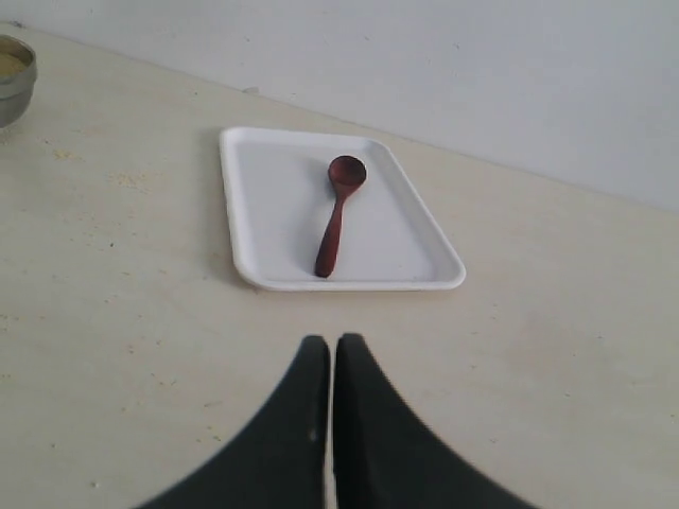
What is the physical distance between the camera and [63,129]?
0.51m

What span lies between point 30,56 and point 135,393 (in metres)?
0.36

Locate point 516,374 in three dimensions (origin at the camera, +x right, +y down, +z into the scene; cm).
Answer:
(12.8, 10.2, 37.5)

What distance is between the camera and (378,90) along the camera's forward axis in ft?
2.11

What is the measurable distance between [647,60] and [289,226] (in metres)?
0.42

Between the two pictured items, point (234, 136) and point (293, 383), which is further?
point (234, 136)

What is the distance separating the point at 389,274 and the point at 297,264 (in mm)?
78

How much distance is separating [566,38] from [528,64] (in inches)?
1.71

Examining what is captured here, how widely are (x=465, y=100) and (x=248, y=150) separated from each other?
0.873 ft

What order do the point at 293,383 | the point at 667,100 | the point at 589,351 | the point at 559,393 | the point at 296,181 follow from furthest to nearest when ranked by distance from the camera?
the point at 667,100 > the point at 296,181 > the point at 589,351 > the point at 559,393 > the point at 293,383

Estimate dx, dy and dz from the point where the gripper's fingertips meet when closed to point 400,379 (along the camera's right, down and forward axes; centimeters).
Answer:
(4.3, 6.6, 23.0)

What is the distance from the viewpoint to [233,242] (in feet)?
1.34

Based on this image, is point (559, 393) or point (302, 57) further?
point (302, 57)

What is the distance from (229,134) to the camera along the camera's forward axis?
0.56 metres

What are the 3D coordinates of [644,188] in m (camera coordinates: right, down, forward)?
(0.373, -0.053, 0.641)

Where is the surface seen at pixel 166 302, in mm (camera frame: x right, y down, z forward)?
(-118, 49, 360)

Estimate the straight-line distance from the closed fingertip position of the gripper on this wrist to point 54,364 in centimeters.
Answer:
25.0

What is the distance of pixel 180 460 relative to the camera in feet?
0.90

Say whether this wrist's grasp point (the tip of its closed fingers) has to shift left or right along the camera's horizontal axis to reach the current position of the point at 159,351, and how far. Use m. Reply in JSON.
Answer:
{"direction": "left", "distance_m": 0.110}

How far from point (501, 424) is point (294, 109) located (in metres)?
0.46

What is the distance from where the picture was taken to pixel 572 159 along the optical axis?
25.23 inches

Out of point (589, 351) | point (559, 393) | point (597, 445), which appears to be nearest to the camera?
point (597, 445)

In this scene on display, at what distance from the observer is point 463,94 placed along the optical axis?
0.62 m

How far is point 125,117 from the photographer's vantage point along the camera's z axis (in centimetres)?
56.0

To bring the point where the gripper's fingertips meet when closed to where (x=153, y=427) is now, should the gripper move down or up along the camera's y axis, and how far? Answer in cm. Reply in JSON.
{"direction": "down", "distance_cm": 7.4}

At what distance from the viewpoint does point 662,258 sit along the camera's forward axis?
558 mm

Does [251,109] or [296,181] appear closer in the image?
[296,181]
